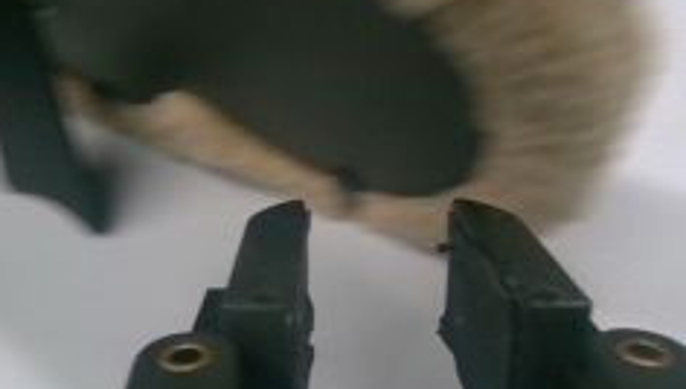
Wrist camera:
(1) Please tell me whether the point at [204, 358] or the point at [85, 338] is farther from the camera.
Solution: point at [85, 338]
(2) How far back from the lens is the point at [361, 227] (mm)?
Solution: 172
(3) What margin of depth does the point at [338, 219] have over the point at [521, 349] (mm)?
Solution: 101
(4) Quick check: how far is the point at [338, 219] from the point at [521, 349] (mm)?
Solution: 104
